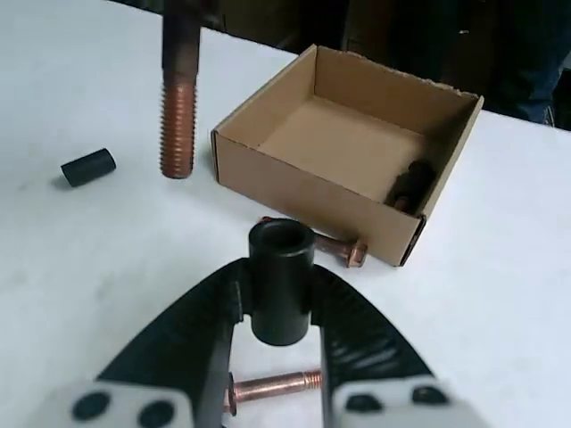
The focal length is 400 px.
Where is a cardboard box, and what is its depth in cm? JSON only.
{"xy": [294, 192], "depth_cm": 27.1}
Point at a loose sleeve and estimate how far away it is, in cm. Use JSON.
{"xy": [88, 167], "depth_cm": 29.6}
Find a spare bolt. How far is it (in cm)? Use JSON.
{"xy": [330, 245], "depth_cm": 26.8}
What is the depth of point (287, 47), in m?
1.429
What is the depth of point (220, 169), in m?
0.295
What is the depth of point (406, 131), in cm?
36.9
